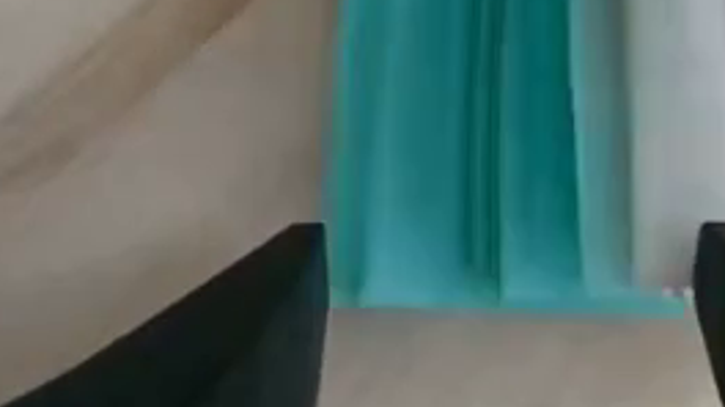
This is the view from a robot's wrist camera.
- farther from viewpoint the surface at [594, 317] vs the surface at [501, 152]: surface at [594, 317]
- lens-to-surface at [600, 369] distance (mm): 161
- the surface at [270, 262] depth (mm): 94
- lens-to-surface at [652, 70] distance (mm): 134
- nearest pick (the surface at [174, 367], the surface at [124, 235]): surface at [174, 367]
- the surface at [594, 317] to the surface at [600, 369] straight line (mm): 9
